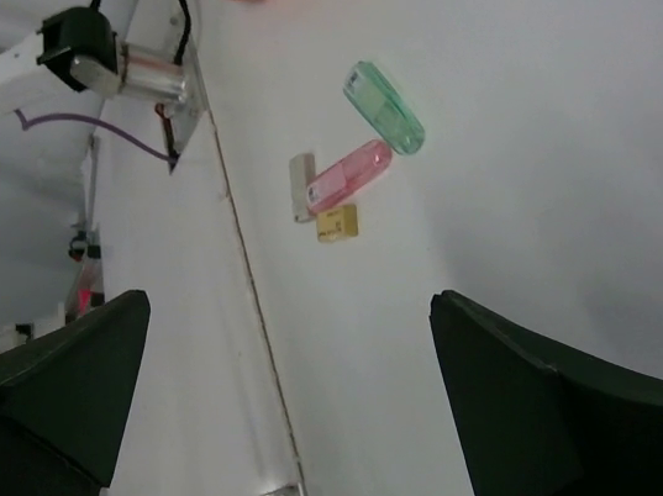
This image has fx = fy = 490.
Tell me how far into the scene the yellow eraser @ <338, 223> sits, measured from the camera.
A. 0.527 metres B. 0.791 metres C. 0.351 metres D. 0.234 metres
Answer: C
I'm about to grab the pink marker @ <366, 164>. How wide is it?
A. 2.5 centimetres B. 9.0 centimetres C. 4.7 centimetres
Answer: A
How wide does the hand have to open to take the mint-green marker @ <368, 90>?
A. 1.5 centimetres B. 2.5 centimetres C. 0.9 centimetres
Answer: B
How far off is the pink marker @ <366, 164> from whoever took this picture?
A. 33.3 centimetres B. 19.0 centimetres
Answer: A
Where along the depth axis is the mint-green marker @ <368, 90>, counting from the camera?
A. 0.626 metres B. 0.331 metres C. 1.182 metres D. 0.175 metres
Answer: B
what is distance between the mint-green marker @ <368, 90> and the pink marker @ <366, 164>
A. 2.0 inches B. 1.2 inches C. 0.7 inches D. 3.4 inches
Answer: A
